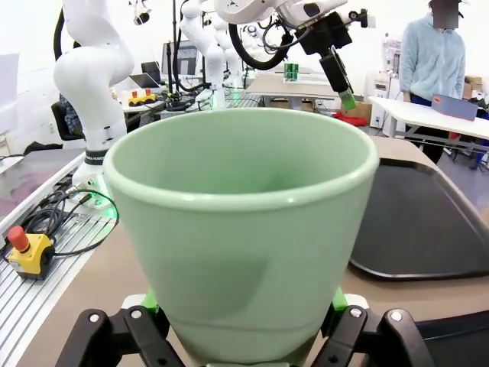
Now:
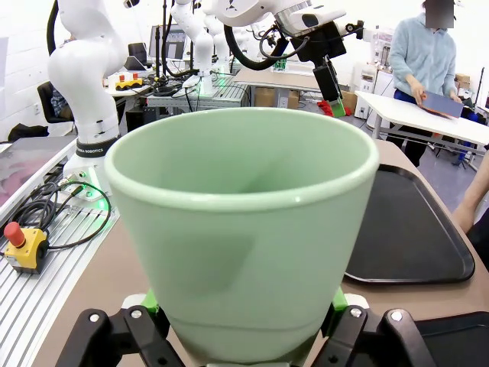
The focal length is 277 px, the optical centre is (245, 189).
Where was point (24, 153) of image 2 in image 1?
[36, 164]
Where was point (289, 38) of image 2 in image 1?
[293, 32]
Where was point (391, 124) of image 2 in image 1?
[407, 126]
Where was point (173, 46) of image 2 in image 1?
[185, 62]
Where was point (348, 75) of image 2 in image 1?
[362, 85]
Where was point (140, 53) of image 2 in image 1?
[154, 72]
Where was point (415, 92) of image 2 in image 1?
[429, 95]
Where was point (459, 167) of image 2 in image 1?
[477, 171]
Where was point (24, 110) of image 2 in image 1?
[38, 128]
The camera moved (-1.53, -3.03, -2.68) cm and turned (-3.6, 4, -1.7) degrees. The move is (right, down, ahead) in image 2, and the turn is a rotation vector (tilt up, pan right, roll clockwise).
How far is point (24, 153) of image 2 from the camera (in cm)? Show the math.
In image 1: (36, 164)
Lens distortion: too large to triangulate
Depth by eye ≈ 74.4 cm
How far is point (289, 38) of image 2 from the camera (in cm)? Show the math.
In image 1: (293, 32)
Lens distortion: too large to triangulate
Depth by eye ≈ 44.8 cm
